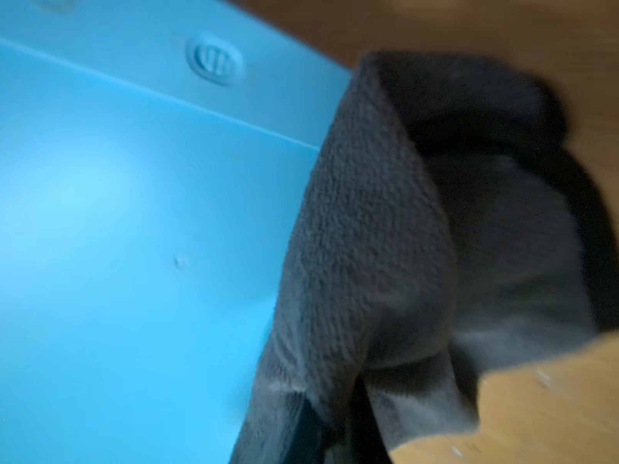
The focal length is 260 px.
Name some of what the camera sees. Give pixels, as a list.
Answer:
- dark grey cloth (372, 241)

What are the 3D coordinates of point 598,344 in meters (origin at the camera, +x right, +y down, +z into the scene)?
(0.131, 0.048, 0.112)

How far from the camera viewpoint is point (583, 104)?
0.09 meters

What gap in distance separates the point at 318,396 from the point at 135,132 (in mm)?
86

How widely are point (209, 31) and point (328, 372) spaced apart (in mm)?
87

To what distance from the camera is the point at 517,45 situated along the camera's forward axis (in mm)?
92

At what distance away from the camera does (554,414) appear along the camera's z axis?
0.13m

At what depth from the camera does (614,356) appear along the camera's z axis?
0.365 feet

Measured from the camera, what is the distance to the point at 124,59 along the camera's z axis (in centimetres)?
6.4

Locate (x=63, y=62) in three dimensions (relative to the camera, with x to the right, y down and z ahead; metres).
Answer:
(-0.057, -0.037, 0.063)

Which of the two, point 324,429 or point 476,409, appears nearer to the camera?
point 324,429

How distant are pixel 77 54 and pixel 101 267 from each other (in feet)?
0.26

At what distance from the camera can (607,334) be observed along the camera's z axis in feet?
0.36

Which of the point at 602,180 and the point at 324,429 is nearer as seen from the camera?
the point at 324,429

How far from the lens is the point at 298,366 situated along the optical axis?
3.03 inches

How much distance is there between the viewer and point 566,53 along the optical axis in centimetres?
8.9

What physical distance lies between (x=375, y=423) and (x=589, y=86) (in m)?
0.13

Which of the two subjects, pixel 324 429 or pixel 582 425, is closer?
pixel 324 429
